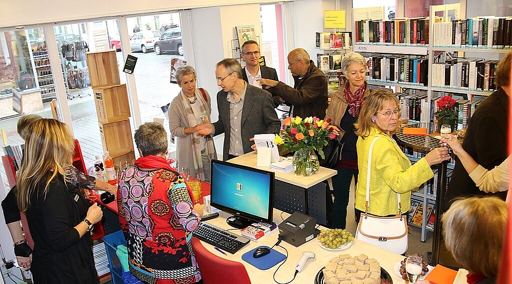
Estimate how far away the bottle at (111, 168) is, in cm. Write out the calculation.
Edge pixels: (105, 151), (113, 185)
Physical span ≈ 33.2 cm
Span in pixels = √((113 - 105)² + (185 - 151)²) = 35 px
Focal length ≈ 450 px
Distance from the camera = focal length · physical span / span in pixels = 450 · 33.2 / 35 = 426.9 cm
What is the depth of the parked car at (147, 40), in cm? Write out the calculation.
Edge pixels: (129, 39), (158, 39)
Physical span ≈ 34.0 cm
Span in pixels = 158 - 129 = 29 px
Distance from the camera = focal length · physical span / span in pixels = 450 · 34.0 / 29 = 527.6 cm
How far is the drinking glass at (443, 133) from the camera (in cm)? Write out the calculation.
Edge pixels: (445, 124), (446, 145)
Physical span ≈ 12.6 cm
Span in pixels = √((446 - 445)² + (145 - 124)²) = 21 px
Distance from the camera = focal length · physical span / span in pixels = 450 · 12.6 / 21 = 270.0 cm
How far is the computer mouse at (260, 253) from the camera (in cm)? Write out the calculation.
Edge pixels: (252, 254), (271, 249)
Physical span ≈ 10.7 cm
Span in pixels = √((271 - 252)² + (254 - 249)²) = 20 px
Distance from the camera = focal length · physical span / span in pixels = 450 · 10.7 / 20 = 240.8 cm
